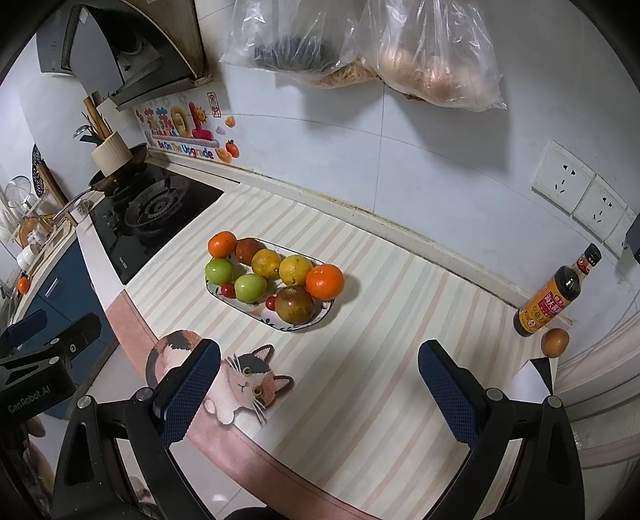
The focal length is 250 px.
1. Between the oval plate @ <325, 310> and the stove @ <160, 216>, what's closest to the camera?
The oval plate.
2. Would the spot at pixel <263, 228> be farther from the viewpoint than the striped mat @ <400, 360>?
Yep.
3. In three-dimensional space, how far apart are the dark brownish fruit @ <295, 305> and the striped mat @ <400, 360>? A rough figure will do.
8 inches.
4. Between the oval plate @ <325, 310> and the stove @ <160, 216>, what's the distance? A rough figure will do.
22 inches.
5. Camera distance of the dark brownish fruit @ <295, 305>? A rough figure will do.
15 inches.
